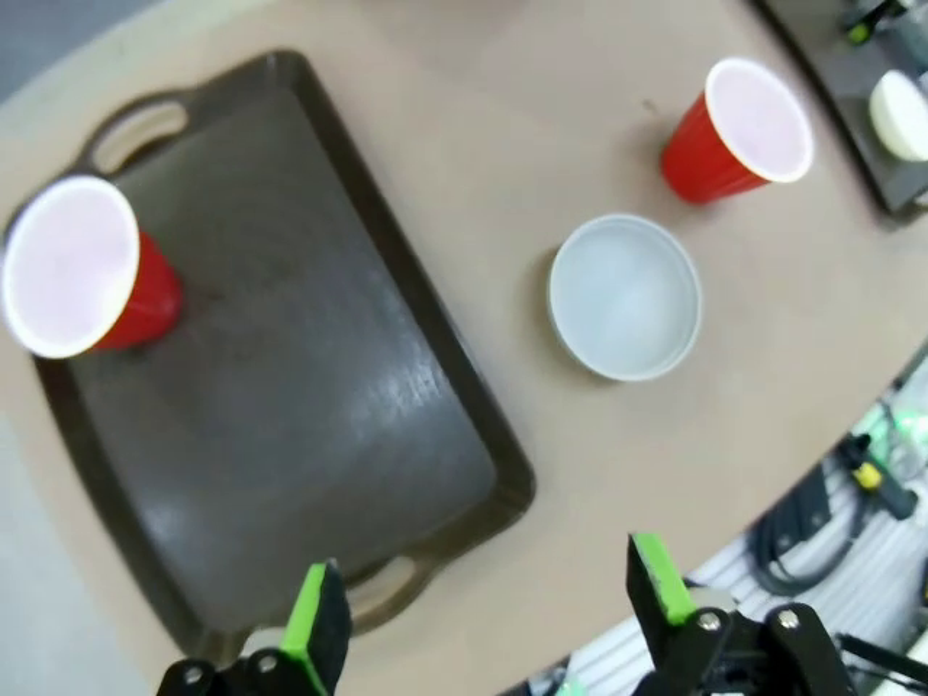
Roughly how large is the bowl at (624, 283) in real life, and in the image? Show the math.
Actual span: about 11.1 cm
Edge pixels: (624, 215), (624, 380)
Apparent span = 380 - 215 = 165 px
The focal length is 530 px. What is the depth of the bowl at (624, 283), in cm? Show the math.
Depth = focal length * actual span / apparent span = 530 * 11.1 / 165 = 35.7 cm
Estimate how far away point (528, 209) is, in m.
0.37
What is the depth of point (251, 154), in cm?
34.5
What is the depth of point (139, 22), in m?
0.33
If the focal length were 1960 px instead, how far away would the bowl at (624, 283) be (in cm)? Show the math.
Depth = focal length * actual span / apparent span = 1960 * 11.1 / 165 = 131.9 cm
